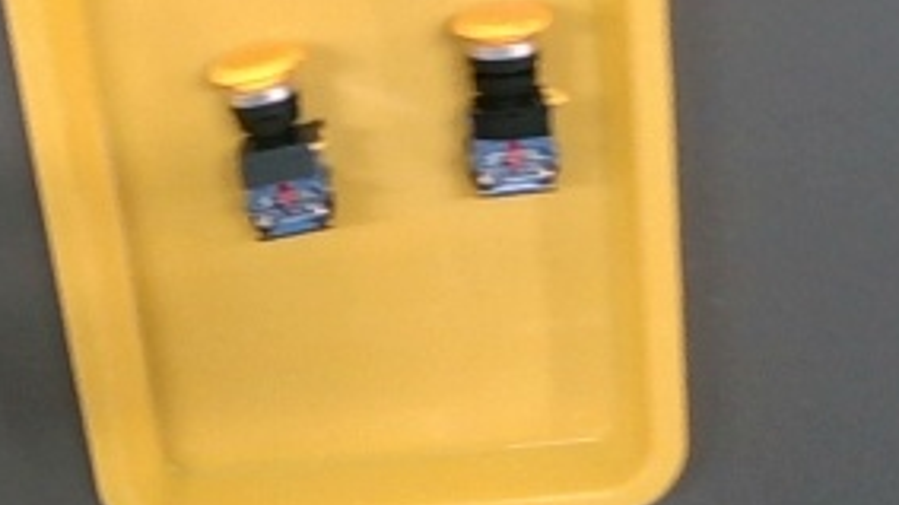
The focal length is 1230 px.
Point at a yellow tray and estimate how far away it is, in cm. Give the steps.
Position in the image: (452, 360)
Edge pixels: (44, 194), (672, 125)
Apparent size = √((672 − 44)² + (194 − 125)²) = 632 px
Physical size ≈ 26.6 cm
Depth = focal length × physical size ÷ apparent size = 1230 × 26.6 ÷ 632 = 51.8 cm
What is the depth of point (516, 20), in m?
0.50
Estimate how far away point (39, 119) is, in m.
0.52
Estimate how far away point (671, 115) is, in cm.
53.0
